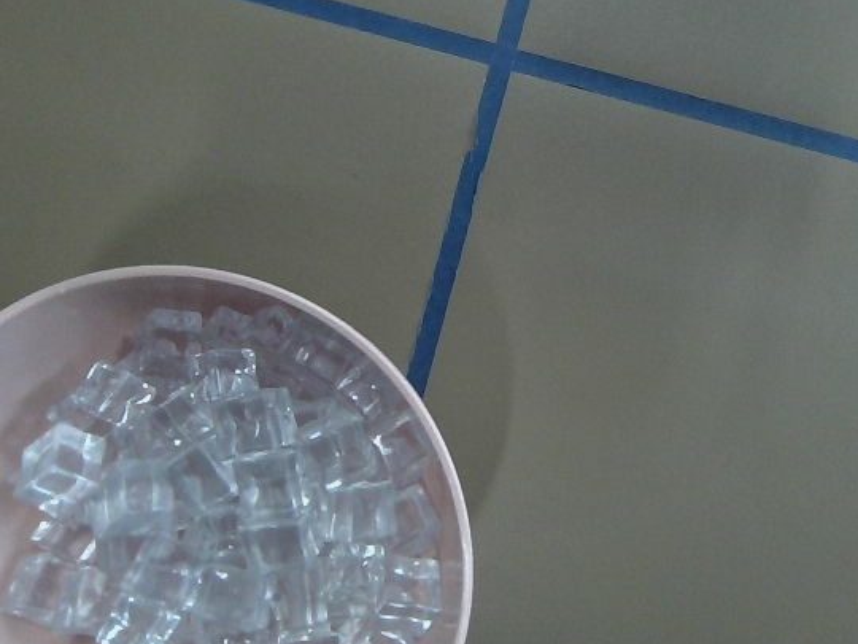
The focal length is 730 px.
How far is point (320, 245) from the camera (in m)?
0.335
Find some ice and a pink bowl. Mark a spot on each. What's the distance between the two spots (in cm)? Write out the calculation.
Ice: pixel (61, 463), depth ≈ 26.6 cm
Pink bowl: pixel (75, 323), depth ≈ 26.8 cm
Difference in the image plane ≈ 5.1 cm
Depth difference = 26.8 - 26.6 = 0.2 cm
Distance = √(difference in the image plane² + depth difference²) = √(5.1² + 0.2²) = 5.1 cm
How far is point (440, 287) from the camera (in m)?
0.335
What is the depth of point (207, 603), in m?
0.281
